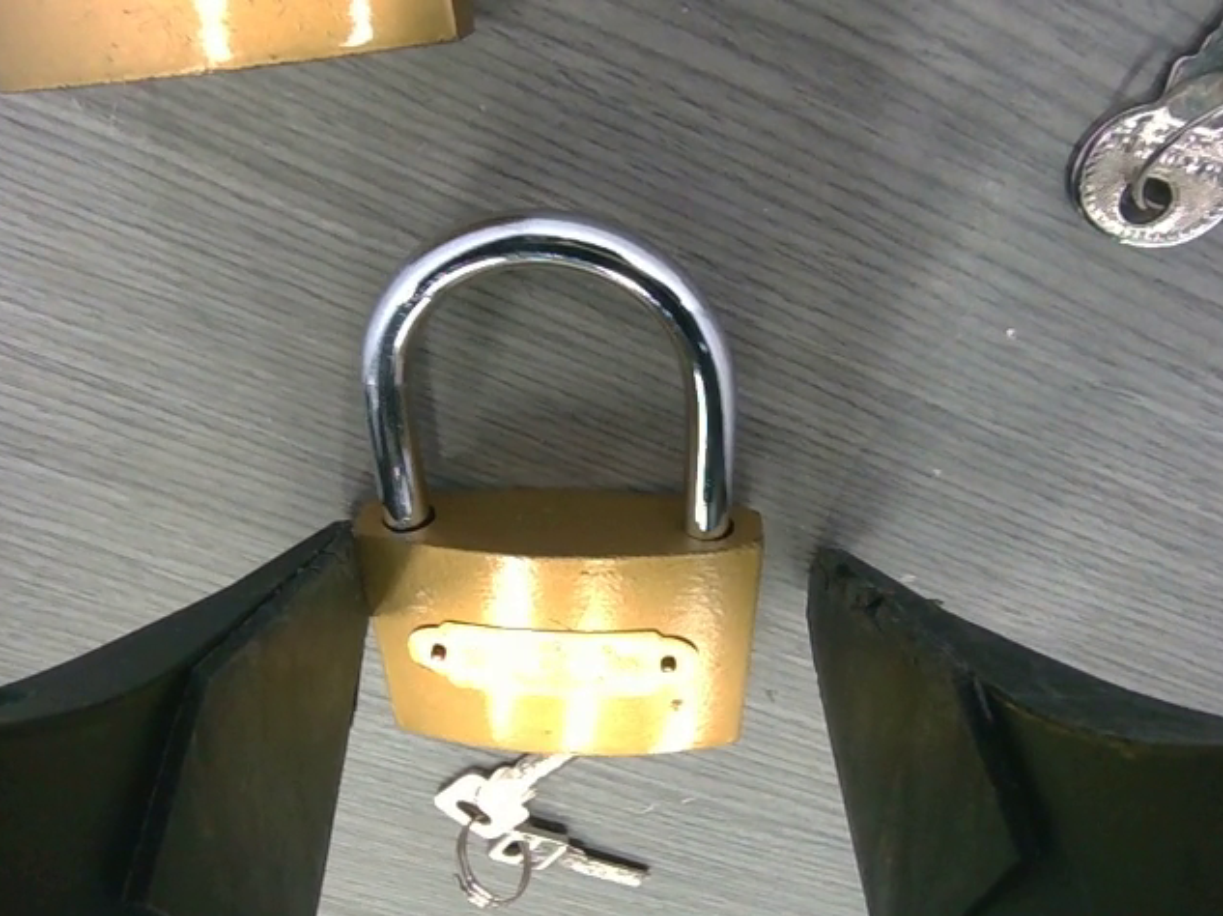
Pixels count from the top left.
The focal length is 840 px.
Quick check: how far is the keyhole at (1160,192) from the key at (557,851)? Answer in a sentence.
I get 18.2 cm.
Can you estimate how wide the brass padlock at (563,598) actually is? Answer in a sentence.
It measures about 5.6 cm.
